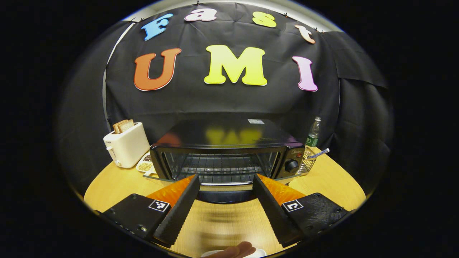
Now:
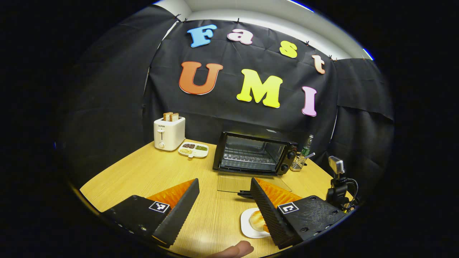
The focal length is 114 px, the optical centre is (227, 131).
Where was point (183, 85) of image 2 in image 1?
[138, 83]
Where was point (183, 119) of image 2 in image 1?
[137, 125]
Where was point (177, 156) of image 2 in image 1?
[137, 173]
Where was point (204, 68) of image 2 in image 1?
[160, 58]
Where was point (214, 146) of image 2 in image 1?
hidden
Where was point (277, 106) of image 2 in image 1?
[264, 83]
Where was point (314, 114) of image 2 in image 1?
[314, 88]
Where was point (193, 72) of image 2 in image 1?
[147, 65]
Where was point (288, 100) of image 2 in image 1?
[277, 74]
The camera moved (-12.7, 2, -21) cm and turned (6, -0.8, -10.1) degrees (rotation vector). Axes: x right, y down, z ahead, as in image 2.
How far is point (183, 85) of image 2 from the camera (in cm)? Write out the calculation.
Same point in image 1: (138, 83)
Lens distortion: too large to triangulate
Depth ≈ 69.5 cm
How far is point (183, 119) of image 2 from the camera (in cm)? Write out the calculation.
Same point in image 1: (137, 125)
Lens distortion: too large to triangulate
Depth ≈ 62.1 cm
